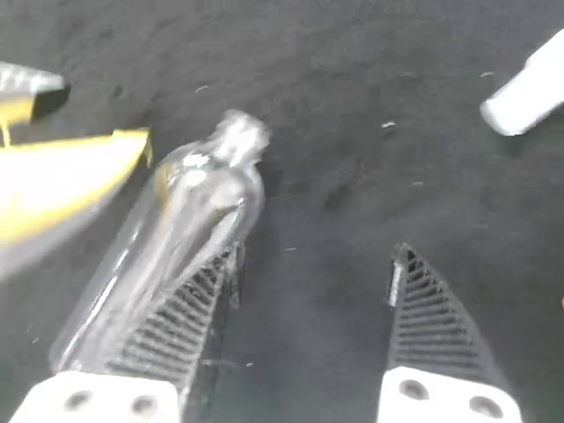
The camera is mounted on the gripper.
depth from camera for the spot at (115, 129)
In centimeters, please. Somewhere near 17.6 centimeters.
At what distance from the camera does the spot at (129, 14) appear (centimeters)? It's 17.8 centimeters away.
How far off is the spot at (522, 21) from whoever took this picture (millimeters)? About 161 millimeters.
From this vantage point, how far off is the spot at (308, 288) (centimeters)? Looks like 16.3 centimeters.
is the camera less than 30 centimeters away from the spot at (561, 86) Yes
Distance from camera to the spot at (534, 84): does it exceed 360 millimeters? No
